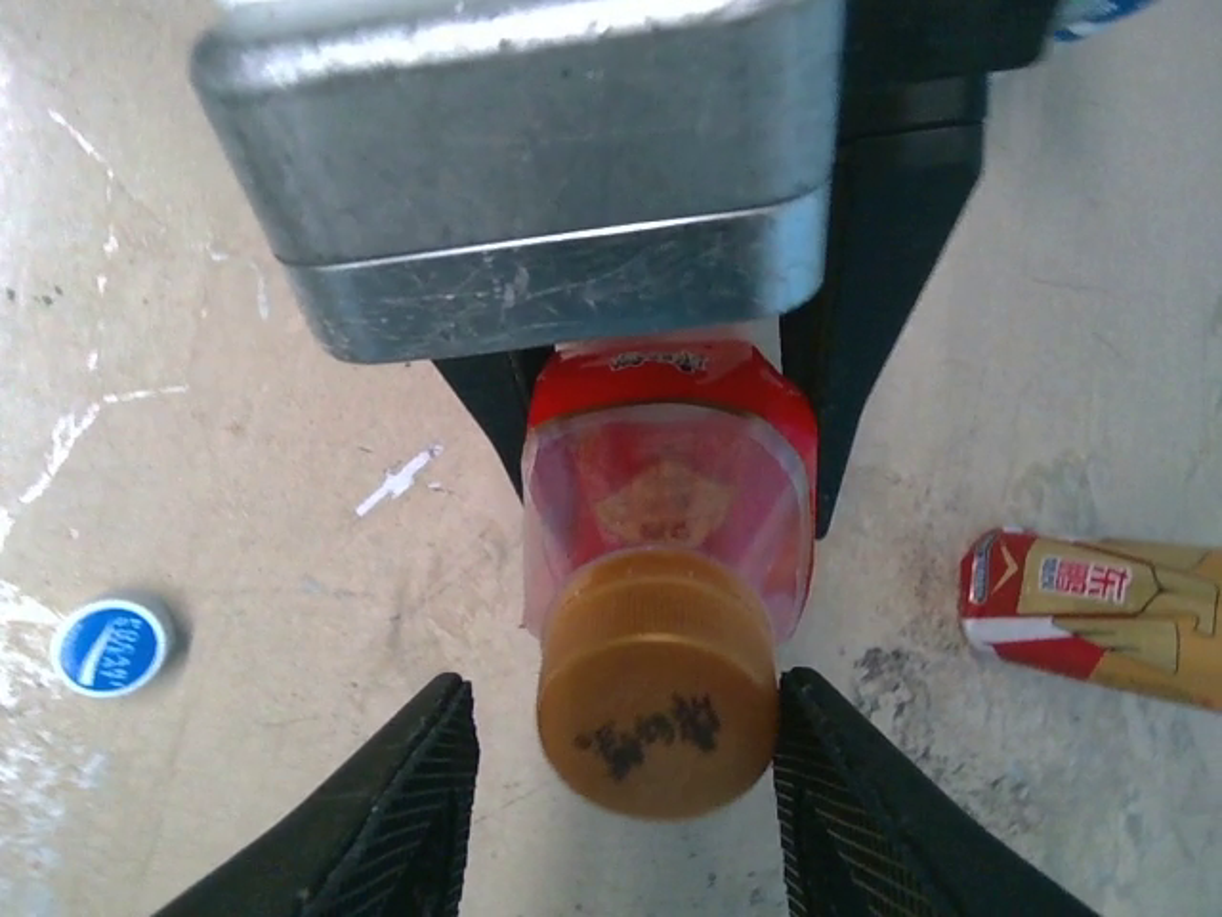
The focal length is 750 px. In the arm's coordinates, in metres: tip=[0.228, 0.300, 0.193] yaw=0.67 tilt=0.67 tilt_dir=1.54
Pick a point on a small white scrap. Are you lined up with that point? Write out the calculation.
Small white scrap: at (396, 486)
Spot straight below the gripper: (622, 709)
Offset right in the image ≈ 0.003 m
Offset up in the image ≈ 0.023 m
Image right, in the arm's axes = (cos(yaw), sin(yaw)) = (cos(0.67), sin(0.67)) = (0.784, 0.621)
Image up, in the arm's axes = (-sin(yaw), cos(yaw)) = (-0.621, 0.784)
Move = offset right · image right + offset up · image up = 0.003 · (0.784, 0.621) + 0.023 · (-0.621, 0.784) = (-0.012, 0.020) m
New position = tip + move = (0.228, 0.300) + (-0.012, 0.020) = (0.216, 0.320) m
Distance to move = √((-0.012)² + 0.020²) = 0.023 m
Lined up (within 0.02 m)? 0.023 ≥ 0.02, so no
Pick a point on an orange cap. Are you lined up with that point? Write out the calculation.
Orange cap: at (659, 663)
Spot straight below the gripper: (622, 709)
Offset right in the image ≈ -0.002 m
Offset up in the image ≈ 0.009 m
Image right, in the arm's axes = (cos(yaw), sin(yaw)) = (cos(0.67), sin(0.67)) = (0.784, 0.621)
Image up, in the arm's axes = (-sin(yaw), cos(yaw)) = (-0.621, 0.784)
Move = offset right · image right + offset up · image up = -0.002 · (0.784, 0.621) + 0.009 · (-0.621, 0.784) = (-0.007, 0.006) m
New position = tip + move = (0.228, 0.300) + (-0.007, 0.006) = (0.221, 0.306) m
Distance to move = √((-0.007)² + 0.006²) = 0.009 m
Lined up (within 0.02 m)? 0.009 < 0.02, so yes
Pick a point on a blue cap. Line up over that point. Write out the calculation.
Blue cap: at (111, 644)
Spot straight below the gripper: (622, 709)
Offset right in the image ≈ -0.082 m
Offset up in the image ≈ -0.021 m (measured in the arm's xy plane; from this camera angle, the point appears above the landing spot)
Image right, in the arm's axes = (cos(yaw), sin(yaw)) = (cos(0.67), sin(0.67)) = (0.784, 0.621)
Image up, in the arm's axes = (-sin(yaw), cos(yaw)) = (-0.621, 0.784)
Move = offset right · image right + offset up · image up = -0.082 · (0.784, 0.621) + (-0.021) · (-0.621, 0.784) = (-0.051, -0.067) m
New position = tip + move = (0.228, 0.300) + (-0.051, -0.067) = (0.177, 0.233) m
Distance to move = √((-0.051)² + (-0.067)²) = 0.084 m
Lined up before moving (within 0.02 m)? 0.084 ≥ 0.02, so no
